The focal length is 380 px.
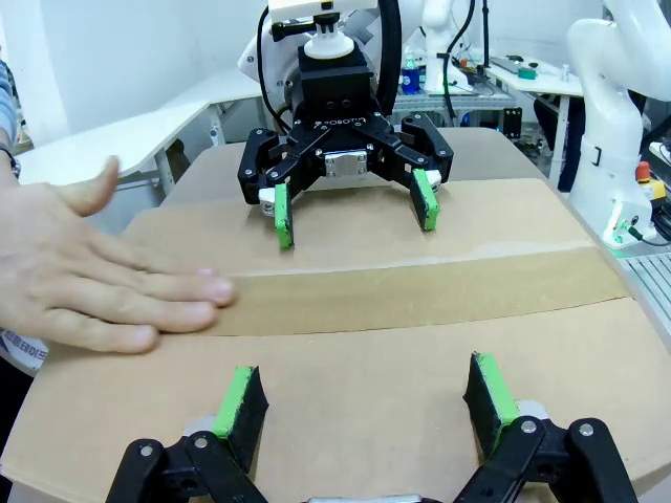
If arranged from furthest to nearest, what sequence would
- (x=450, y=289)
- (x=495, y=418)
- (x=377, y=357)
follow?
(x=450, y=289) → (x=377, y=357) → (x=495, y=418)

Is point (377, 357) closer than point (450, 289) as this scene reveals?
Yes

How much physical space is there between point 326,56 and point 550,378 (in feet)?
0.774

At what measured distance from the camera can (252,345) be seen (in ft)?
0.569

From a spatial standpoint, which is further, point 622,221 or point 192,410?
point 622,221

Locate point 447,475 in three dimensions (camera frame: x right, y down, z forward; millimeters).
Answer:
(37, 73, 117)

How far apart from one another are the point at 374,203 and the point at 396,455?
0.581 feet

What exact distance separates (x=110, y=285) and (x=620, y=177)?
27.91 inches

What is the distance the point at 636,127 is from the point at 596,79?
0.350 ft

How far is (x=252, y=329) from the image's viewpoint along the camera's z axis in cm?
18.8

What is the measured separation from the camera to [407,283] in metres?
0.202

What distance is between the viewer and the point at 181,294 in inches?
7.75

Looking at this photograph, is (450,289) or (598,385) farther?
(450,289)

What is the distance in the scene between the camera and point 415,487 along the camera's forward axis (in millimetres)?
116

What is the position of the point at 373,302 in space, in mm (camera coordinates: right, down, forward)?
(16, 17, 194)

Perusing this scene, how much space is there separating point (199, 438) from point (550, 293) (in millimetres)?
179

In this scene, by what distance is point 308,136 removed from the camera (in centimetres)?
24.5

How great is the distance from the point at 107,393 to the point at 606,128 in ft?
2.318

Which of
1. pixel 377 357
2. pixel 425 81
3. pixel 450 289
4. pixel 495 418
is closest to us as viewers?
pixel 495 418

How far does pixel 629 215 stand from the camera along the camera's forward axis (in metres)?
0.541

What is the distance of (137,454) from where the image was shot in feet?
0.279

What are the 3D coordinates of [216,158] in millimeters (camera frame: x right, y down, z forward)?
(-240, -211, 670)

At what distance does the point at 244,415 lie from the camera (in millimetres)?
117
